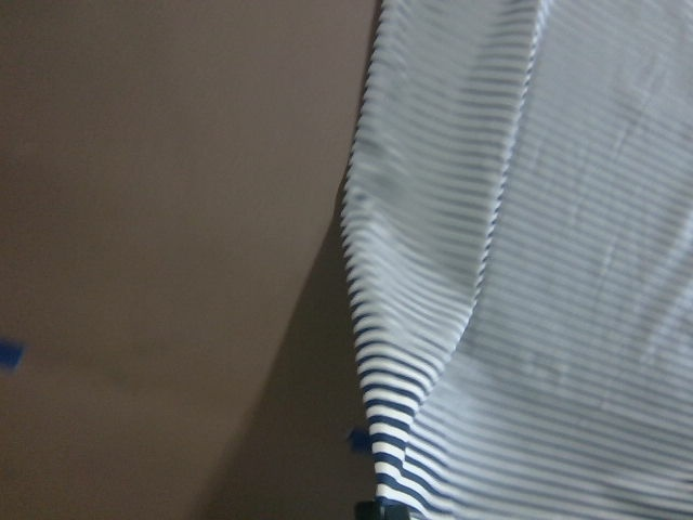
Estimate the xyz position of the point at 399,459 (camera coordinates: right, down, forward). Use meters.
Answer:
(0.017, 0.064, 0.165)

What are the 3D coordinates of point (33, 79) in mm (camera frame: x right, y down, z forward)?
(-135, -79, 215)

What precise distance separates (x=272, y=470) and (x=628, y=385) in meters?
0.204

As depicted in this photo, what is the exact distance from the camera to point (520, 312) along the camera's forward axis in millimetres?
273

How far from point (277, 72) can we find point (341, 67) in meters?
0.032

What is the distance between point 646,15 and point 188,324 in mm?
317

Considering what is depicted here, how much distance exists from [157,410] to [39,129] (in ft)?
0.431

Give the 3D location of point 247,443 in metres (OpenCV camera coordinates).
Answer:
(-0.046, 0.083, 0.232)

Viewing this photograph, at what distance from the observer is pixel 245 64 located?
0.239 meters

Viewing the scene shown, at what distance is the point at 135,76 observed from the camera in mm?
225

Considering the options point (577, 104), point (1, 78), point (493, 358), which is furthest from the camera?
point (577, 104)

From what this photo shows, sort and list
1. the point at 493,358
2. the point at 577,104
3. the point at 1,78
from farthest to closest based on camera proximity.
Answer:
the point at 577,104
the point at 493,358
the point at 1,78

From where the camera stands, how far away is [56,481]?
211 millimetres

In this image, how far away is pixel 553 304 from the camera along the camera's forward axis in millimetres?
281

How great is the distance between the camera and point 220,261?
23.3 centimetres

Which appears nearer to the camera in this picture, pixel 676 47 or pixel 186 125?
pixel 186 125

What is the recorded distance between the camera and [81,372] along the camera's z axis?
0.216 m

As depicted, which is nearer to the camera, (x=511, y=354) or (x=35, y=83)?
(x=35, y=83)

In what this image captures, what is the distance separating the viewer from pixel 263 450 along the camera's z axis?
234mm

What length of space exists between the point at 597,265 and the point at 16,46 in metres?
0.310

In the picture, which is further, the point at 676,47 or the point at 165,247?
the point at 676,47

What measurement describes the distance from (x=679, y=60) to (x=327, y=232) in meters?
0.248

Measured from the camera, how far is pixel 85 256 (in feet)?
0.714
